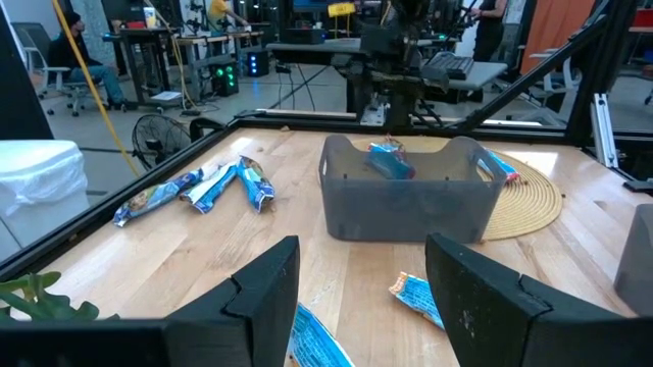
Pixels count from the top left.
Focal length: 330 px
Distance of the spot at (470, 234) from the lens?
36.1 cm
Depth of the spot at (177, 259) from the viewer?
35.3 cm
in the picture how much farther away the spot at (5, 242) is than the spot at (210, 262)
96.7 cm
